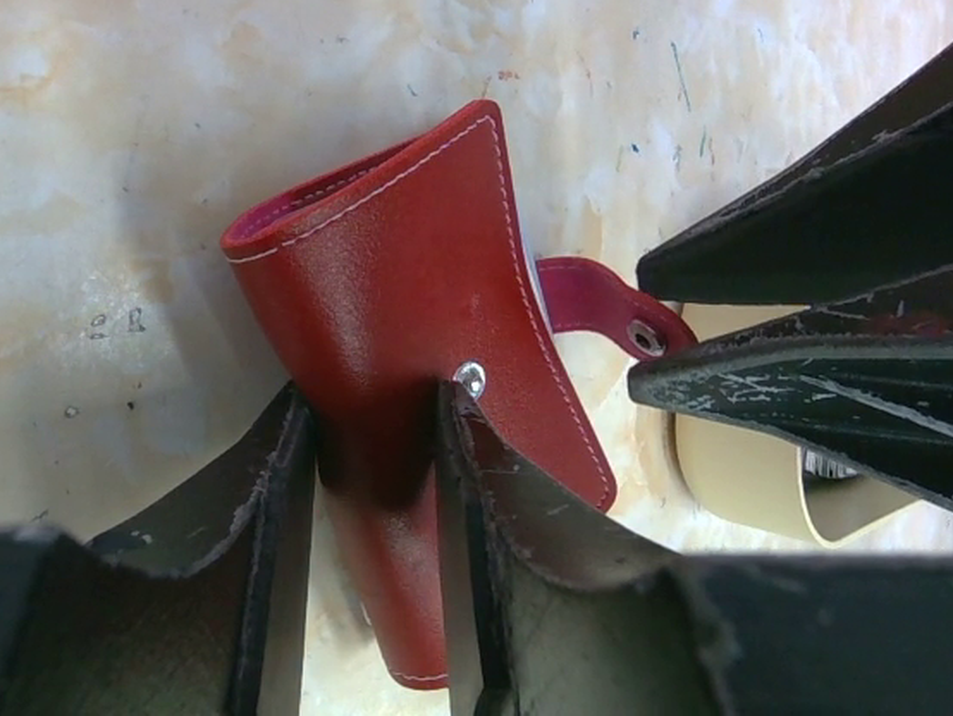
**Question:** How far is it, along the gripper's heading, from the fingertips to the beige tray located at (x=749, y=484)?
**Answer:** 2.3cm

**Question:** Which way to the beige tray located at (x=749, y=484) from the tool tip, left or right?
**Answer:** Right

